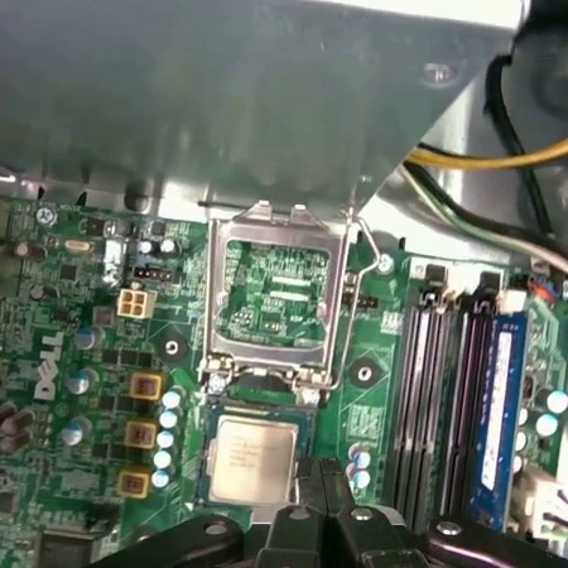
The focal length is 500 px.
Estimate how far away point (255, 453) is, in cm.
18.7
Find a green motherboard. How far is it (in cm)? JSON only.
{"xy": [53, 338], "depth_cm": 19.3}
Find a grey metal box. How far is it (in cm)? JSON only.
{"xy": [205, 86], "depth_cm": 8.4}
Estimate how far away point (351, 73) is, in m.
0.07
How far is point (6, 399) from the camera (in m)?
0.19
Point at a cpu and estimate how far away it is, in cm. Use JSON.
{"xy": [253, 458], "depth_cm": 18.7}
